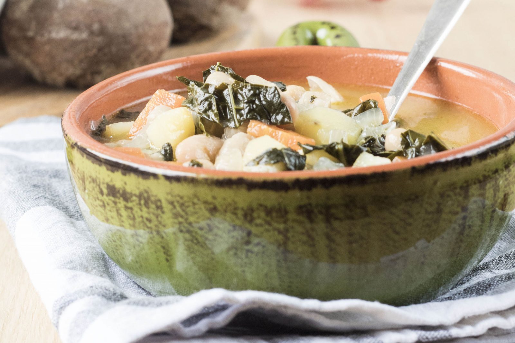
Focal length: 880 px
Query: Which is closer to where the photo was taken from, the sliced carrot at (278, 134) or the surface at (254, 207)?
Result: Going with the surface at (254, 207).
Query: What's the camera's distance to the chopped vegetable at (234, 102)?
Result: Depth: 28.8 cm.
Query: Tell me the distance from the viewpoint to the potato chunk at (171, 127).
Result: 28.5 cm, roughly.
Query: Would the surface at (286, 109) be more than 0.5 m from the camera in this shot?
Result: No.
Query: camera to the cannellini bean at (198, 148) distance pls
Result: It's roughly 27.2 cm from the lens.
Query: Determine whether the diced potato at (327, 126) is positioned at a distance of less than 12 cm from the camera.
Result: No.
